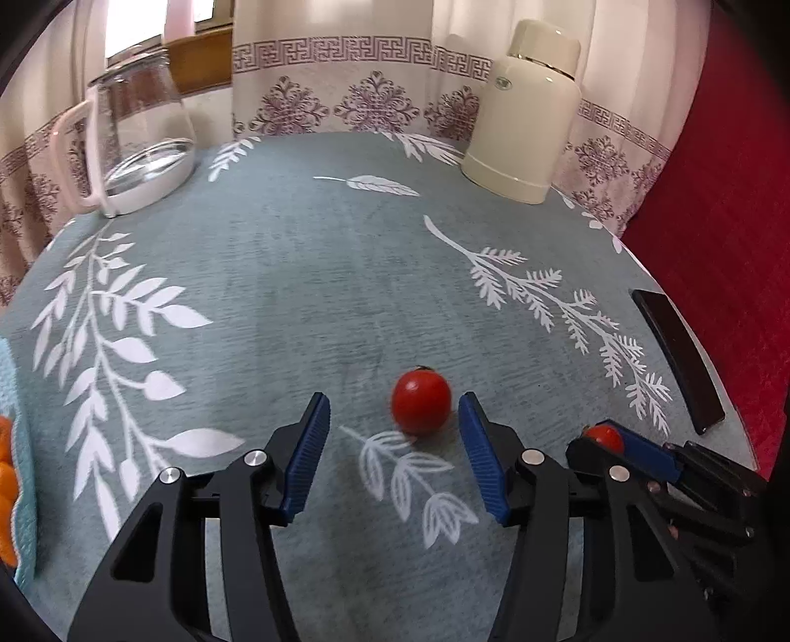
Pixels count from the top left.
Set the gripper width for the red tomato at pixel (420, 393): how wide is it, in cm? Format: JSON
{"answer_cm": 2.8}
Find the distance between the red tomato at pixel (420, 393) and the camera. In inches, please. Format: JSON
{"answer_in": 5.0}
